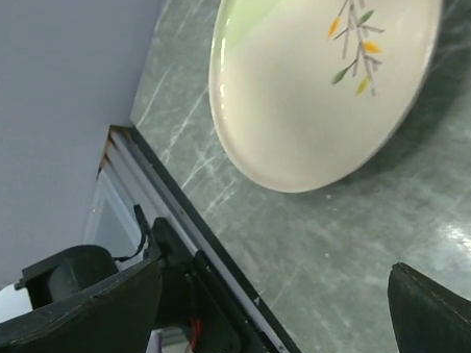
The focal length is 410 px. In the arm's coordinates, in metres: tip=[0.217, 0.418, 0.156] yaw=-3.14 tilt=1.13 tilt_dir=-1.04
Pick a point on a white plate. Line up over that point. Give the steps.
White plate: at (302, 114)
Spot straight below the gripper: (450, 256)
Error right in the picture ≈ -0.089 m
Error up in the picture ≈ 0.097 m
Picture right, in the arm's axes = (cos(yaw), sin(yaw)) = (cos(-3.14), sin(-3.14)) = (-1.000, -0.002)
Picture up, in the arm's axes = (-sin(yaw), cos(yaw)) = (0.002, -1.000)
Move = error right * picture right + error up * picture up = -0.089 * (-1.000, -0.002) + 0.097 * (0.002, -1.000) = (0.089, -0.097) m
Target = tip + move = (0.217, 0.418) + (0.089, -0.097) = (0.306, 0.321) m
Length of the move = sqrt(0.089^2 + (-0.097)^2) = 0.132 m
Lined up before moving (within 0.02 m)? 0.132 >= 0.02, so no
